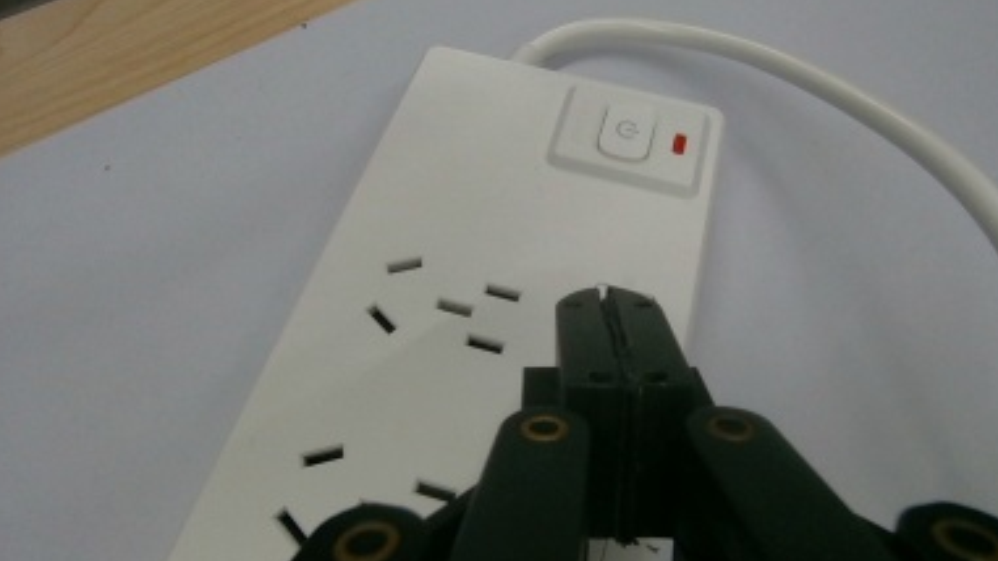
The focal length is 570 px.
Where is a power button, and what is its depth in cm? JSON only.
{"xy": [632, 119], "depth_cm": 14.6}
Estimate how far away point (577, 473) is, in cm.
6.4
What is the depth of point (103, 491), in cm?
12.9
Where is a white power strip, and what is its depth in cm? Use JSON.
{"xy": [530, 197], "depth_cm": 13.7}
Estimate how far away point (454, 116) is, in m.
0.15
